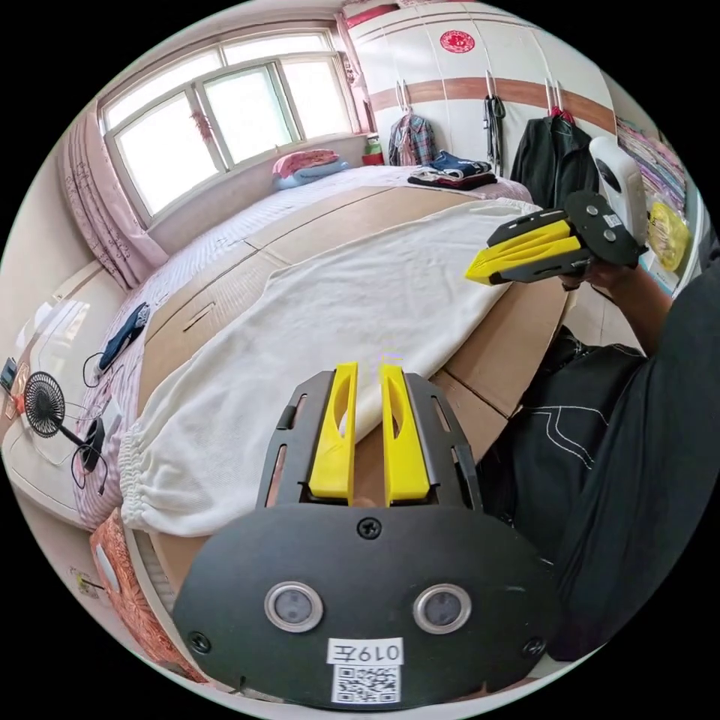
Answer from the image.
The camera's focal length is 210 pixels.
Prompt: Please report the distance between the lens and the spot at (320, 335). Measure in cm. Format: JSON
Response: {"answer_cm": 35.6}

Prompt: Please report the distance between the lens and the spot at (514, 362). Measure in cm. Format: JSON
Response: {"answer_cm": 27.9}

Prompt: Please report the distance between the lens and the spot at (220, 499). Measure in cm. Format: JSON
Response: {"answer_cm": 22.4}

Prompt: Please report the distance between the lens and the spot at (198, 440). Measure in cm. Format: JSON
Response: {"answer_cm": 27.2}

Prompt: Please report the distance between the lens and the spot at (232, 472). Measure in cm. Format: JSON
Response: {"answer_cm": 24.6}

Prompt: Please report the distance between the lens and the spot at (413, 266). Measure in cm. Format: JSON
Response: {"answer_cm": 42.0}

